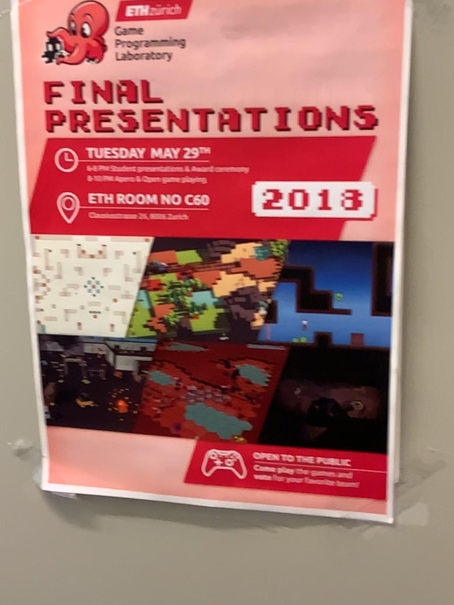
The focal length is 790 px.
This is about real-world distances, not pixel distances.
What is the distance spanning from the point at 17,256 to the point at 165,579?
31cm

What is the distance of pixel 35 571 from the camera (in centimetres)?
72

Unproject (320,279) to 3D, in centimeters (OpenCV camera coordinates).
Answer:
(7, -2, 59)

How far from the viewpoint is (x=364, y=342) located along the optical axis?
23.6 inches

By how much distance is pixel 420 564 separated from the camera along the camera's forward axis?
25.2 inches

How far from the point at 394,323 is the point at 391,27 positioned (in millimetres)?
213

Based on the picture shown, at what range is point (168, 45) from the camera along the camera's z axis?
0.58 meters

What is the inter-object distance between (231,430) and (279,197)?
0.19m

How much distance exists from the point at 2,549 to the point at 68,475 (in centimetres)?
11

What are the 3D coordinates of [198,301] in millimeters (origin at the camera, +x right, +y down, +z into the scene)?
(-22, -1, 617)

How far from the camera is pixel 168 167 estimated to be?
1.96 feet

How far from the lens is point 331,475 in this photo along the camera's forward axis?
2.08ft

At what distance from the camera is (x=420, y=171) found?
57 cm

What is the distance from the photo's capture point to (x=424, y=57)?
21.6 inches

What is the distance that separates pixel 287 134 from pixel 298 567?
36cm

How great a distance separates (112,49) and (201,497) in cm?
37

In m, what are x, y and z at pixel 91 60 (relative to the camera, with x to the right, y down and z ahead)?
(-0.10, -0.18, 0.59)

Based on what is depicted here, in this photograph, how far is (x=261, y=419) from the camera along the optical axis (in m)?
0.63
